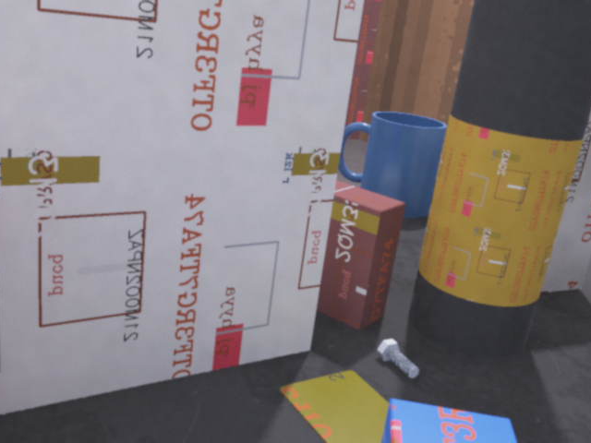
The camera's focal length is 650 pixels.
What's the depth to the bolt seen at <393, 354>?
417 mm.
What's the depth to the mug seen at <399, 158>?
696 mm.
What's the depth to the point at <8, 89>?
277 mm.
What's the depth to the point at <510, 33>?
383 mm.
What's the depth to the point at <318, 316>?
472 mm.
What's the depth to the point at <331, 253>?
460 mm.
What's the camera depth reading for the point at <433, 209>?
It's 453 mm away.
